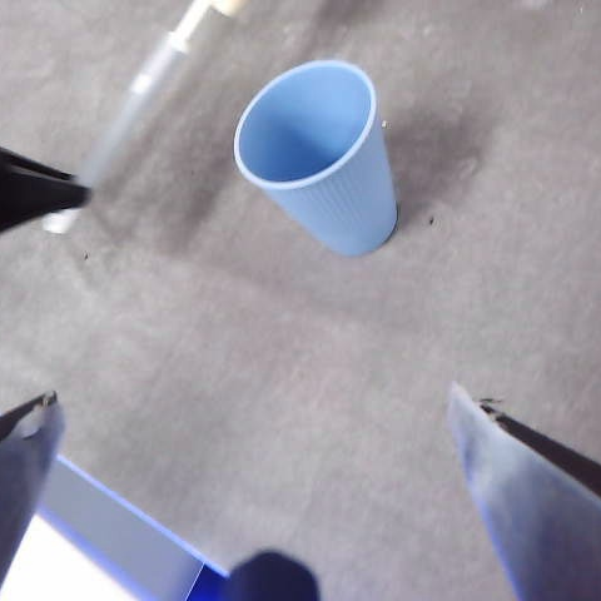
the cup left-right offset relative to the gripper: right by 3 centimeters
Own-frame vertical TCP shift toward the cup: up
